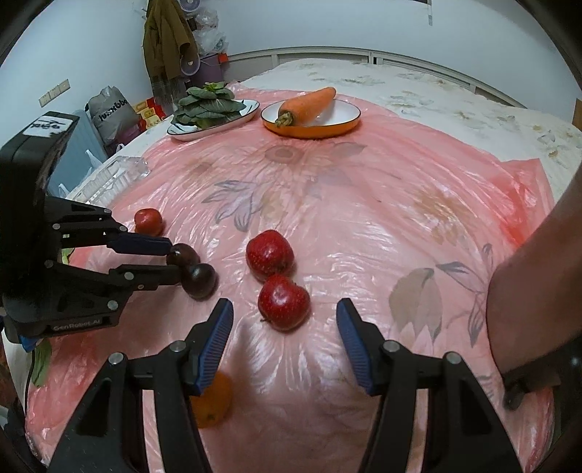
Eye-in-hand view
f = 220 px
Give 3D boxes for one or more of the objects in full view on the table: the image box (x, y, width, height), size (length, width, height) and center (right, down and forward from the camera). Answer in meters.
red apple: [258, 274, 52, 57], [0.031, 0.027, 0.020], [-0.004, 0.043, 0.133] m

